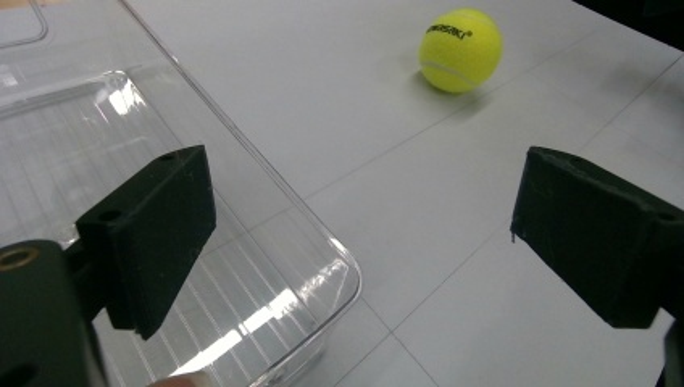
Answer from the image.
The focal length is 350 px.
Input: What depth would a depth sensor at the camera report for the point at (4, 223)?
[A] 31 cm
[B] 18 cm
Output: [B] 18 cm
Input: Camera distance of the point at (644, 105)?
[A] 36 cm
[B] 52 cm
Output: [A] 36 cm
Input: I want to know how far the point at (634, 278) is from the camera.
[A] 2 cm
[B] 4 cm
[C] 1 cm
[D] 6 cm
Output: [D] 6 cm
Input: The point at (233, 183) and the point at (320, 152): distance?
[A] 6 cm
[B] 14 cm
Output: [A] 6 cm
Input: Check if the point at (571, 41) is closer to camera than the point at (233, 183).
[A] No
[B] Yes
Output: [A] No
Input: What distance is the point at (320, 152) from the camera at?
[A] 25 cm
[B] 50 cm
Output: [A] 25 cm
